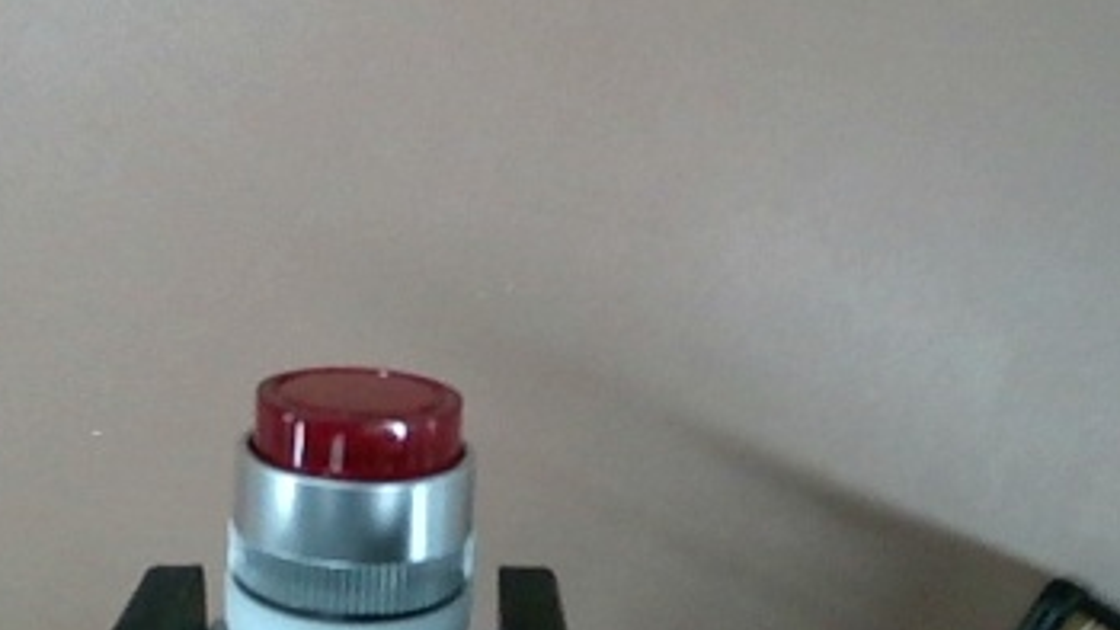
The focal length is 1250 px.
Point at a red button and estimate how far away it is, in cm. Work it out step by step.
Pixel: (353, 423)
Endpoints: (257, 425), (459, 425)
Span in the image = 459 − 257 = 202 px
Physical span ≈ 2.3 cm
Depth = focal length × physical span / span in the image = 1250 × 2.3 / 202 = 14.2 cm
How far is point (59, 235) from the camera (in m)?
0.412
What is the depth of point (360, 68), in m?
0.413
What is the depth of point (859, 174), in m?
0.428
